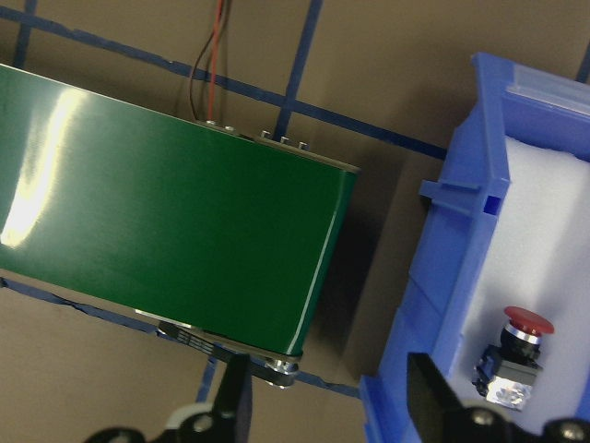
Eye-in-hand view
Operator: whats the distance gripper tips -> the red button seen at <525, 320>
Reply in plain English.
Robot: I'd put it at 25.1cm.
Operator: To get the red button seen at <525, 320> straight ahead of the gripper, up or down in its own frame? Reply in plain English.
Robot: Go down.
